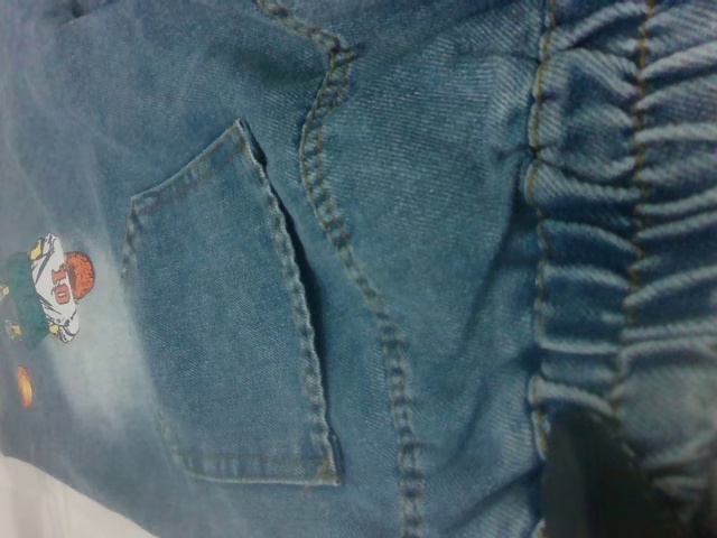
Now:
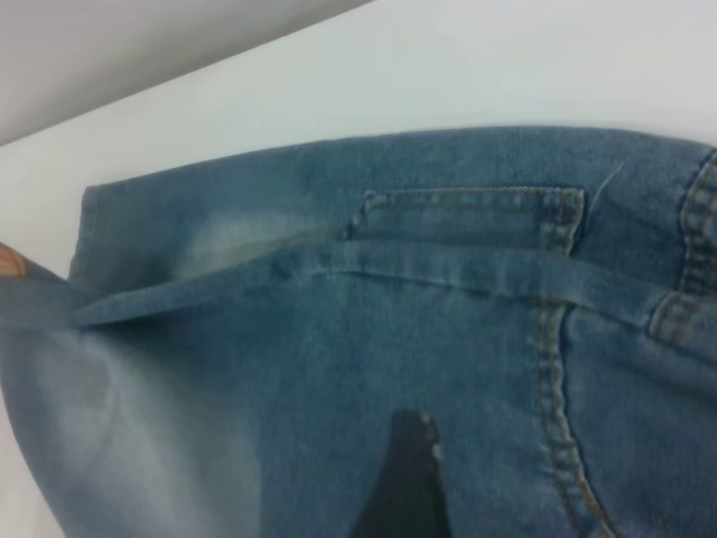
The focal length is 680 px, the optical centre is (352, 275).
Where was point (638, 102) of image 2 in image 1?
out of view
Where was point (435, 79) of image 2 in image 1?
out of view
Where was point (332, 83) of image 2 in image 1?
out of view
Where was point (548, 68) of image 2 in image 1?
out of view
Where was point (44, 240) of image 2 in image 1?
out of view
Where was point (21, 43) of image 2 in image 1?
out of view
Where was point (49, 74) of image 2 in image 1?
out of view
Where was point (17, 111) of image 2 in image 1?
out of view
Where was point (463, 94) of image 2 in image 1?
out of view
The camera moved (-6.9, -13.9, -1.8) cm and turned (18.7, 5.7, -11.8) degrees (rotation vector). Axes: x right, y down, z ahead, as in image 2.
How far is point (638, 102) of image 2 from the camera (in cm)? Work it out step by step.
Same point in image 1: out of view, so can't triangulate
Estimated depth ≈ 24.9 cm
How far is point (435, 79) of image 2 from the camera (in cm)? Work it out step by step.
Same point in image 1: out of view, so can't triangulate
Estimated depth ≈ 31.2 cm
